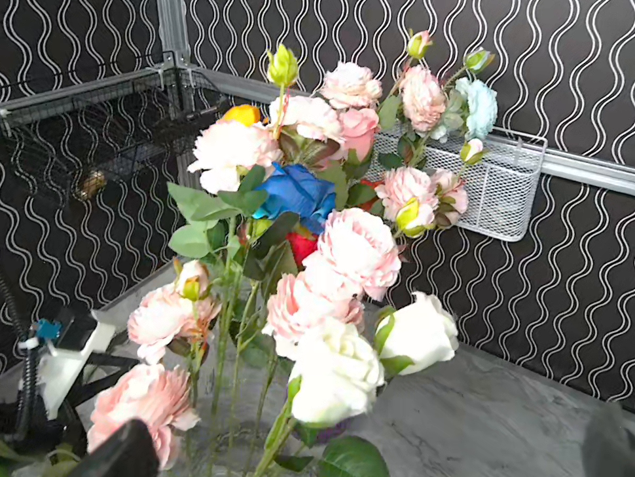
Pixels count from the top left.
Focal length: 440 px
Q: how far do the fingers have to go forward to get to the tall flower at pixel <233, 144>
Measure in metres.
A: 0.266
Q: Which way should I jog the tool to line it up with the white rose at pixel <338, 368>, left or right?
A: left
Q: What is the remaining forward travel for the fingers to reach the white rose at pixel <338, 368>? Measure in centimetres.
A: 11.3
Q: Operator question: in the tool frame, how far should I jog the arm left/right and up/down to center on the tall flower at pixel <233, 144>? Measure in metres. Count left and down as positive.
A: (0.104, 0.038)
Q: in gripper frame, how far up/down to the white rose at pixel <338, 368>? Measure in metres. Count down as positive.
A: 0.102
